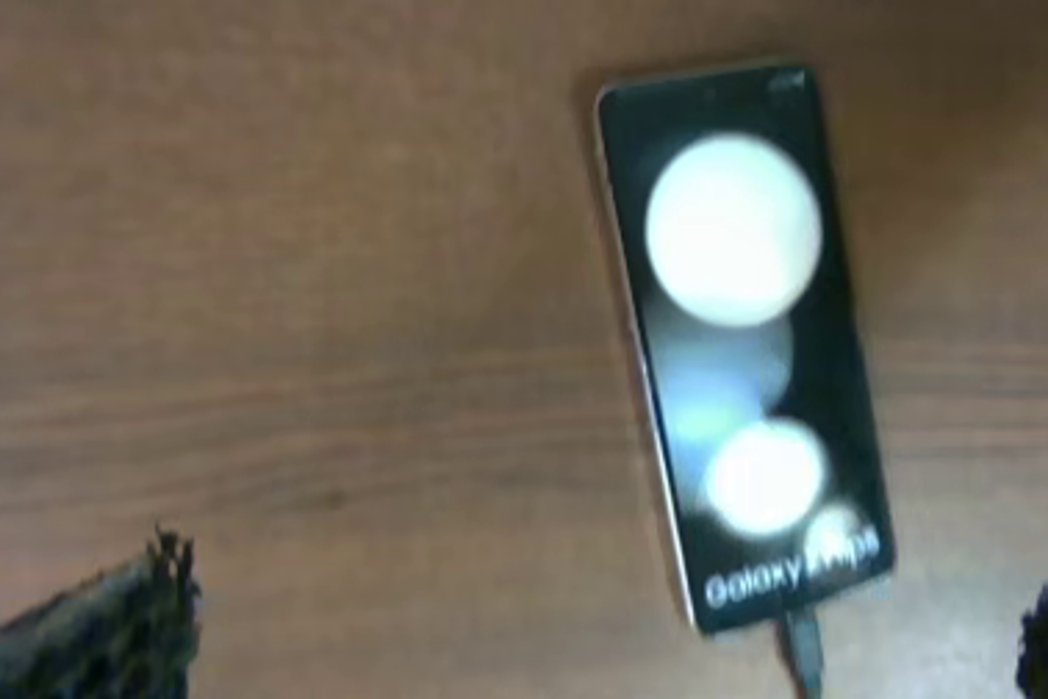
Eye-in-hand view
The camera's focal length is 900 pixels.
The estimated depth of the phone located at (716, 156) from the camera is 25.9 centimetres.
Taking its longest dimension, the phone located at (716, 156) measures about 16.0 centimetres.
